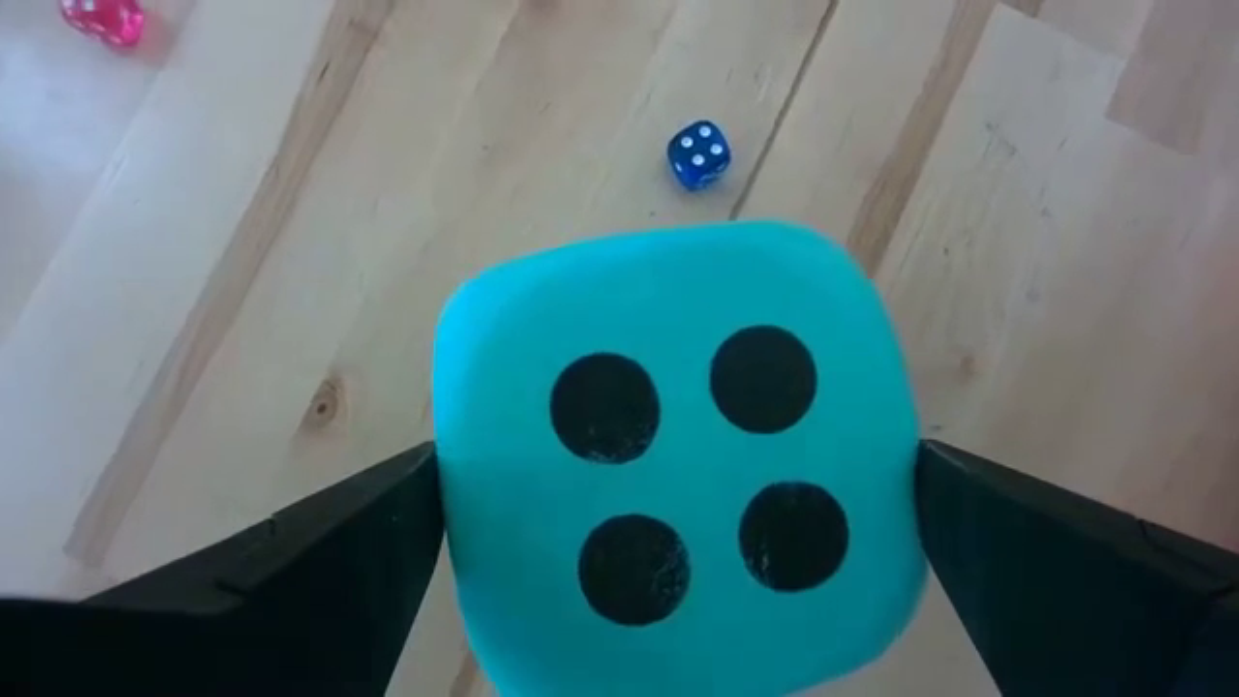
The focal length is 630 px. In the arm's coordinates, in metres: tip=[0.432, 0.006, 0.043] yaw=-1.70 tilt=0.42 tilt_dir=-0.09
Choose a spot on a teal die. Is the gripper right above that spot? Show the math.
Teal die: at (678, 415)
Going straight down, the gripper lands at: (682, 463)
Error right in the image ≈ -0.001 m
Error up in the image ≈ 0.008 m
Image right, in the arm's axes = (cos(yaw), sin(yaw)) = (cos(-1.70), sin(-1.70)) = (-0.129, -0.992)
Image up, in the arm's axes = (-sin(yaw), cos(yaw)) = (0.992, -0.129)
Move = error right × image right + error up × image up = -0.001 × (-0.129, -0.992) + 0.008 × (0.992, -0.129) = (0.008, 0.000) m
Goal = tip + move = (0.432, 0.006) + (0.008, 0.000) = (0.440, 0.006) m
Length of the move = √(0.008² + 0.000²) = 0.008 m
Lined up (within 0.02 m)? 0.008 < 0.02, so yes
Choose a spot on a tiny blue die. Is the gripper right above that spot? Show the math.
Tiny blue die: at (699, 151)
Going straight down, the gripper lands at: (682, 463)
Error right in the image ≈ 0.008 m
Error up in the image ≈ 0.076 m
Image right, in the arm's axes = (cos(yaw), sin(yaw)) = (cos(-1.70), sin(-1.70)) = (-0.129, -0.992)
Image up, in the arm's axes = (-sin(yaw), cos(yaw)) = (0.992, -0.129)
Move = error right × image right + error up × image up = 0.008 × (-0.129, -0.992) + 0.076 × (0.992, -0.129) = (0.074, -0.018) m
Goal = tip + move = (0.432, 0.006) + (0.074, -0.018) = (0.506, -0.012) m
Length of the move = √(0.074² + (-0.018)²) = 0.076 m
Lined up (within 0.02 m)? 0.076 ≥ 0.02, so no
